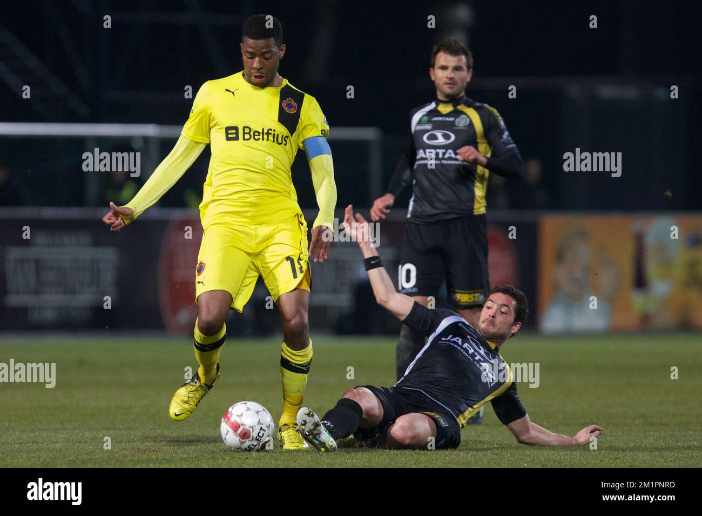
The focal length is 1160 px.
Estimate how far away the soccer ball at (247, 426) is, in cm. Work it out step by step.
Opposite edges: (220, 426), (274, 426)
Physical size ≈ 29.1 cm
Size in pixels = 274 - 220 = 54 px
Distance = focal length · physical size / size in pixels = 1160 · 29.1 / 54 = 625.1 cm
